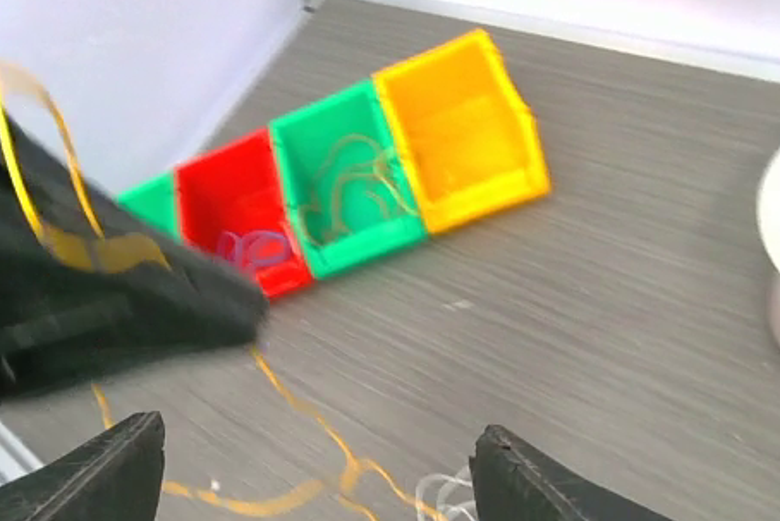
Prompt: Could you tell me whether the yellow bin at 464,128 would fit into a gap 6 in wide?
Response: yes

